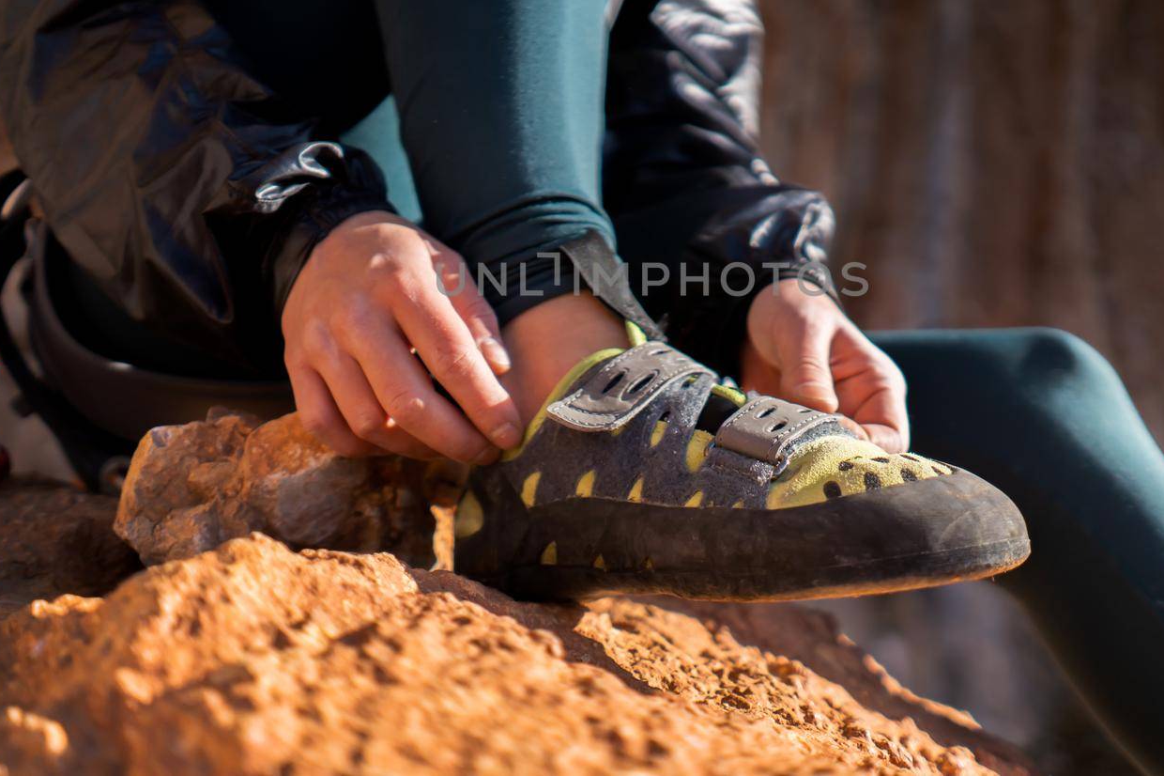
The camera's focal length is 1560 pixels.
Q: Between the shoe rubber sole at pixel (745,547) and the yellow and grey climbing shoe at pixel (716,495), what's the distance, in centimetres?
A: Estimated: 2.6cm.
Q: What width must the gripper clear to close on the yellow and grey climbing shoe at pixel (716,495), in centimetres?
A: Something like 8.9cm.
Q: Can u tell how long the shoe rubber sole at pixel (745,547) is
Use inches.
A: around 9.2in
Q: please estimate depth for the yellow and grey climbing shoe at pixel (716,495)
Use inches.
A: It's 25.8in away.
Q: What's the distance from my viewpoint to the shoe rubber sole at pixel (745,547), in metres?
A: That's 0.639m.
